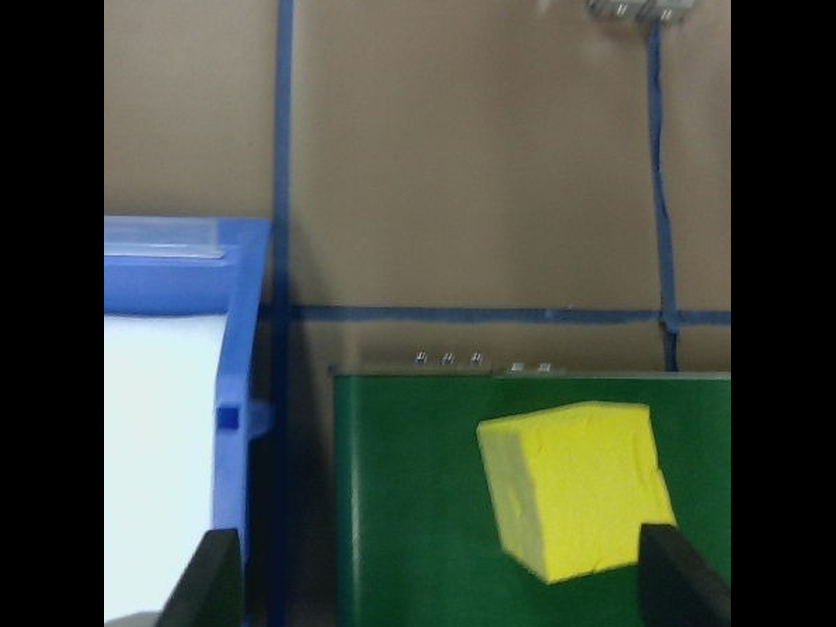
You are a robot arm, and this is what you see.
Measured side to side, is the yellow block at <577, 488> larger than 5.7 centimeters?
yes
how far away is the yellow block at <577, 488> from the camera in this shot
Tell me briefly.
The estimated depth of the yellow block at <577, 488> from the camera is 28.7 centimeters.
